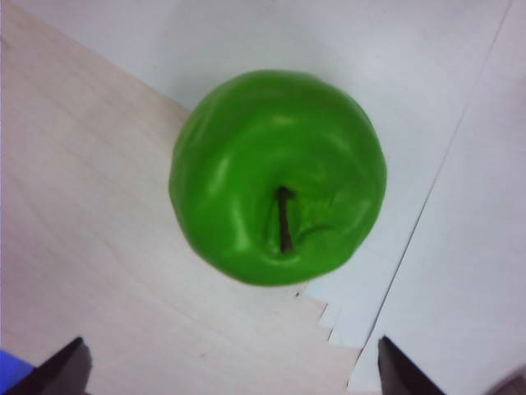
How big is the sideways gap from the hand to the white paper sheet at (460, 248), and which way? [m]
Right: 0.12 m
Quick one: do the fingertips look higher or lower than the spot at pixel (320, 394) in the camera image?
Higher
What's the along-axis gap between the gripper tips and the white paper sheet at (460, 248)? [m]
0.12 m
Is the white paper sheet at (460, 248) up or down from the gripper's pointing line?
Down
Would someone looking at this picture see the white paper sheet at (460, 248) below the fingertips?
No
